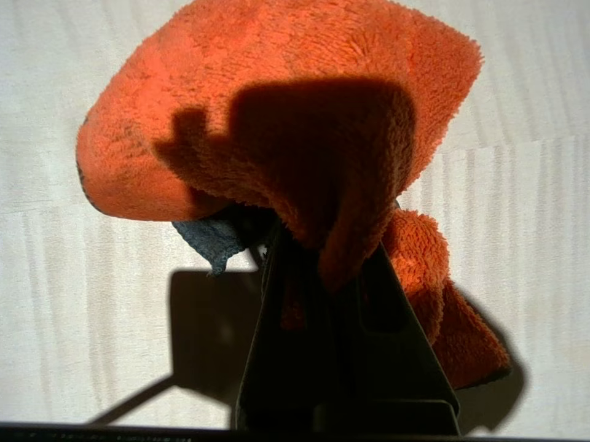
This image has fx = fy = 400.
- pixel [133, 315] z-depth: 6.5 in
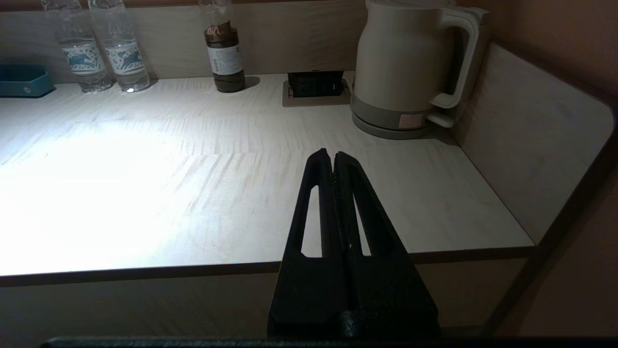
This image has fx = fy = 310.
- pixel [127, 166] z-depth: 18.0 in
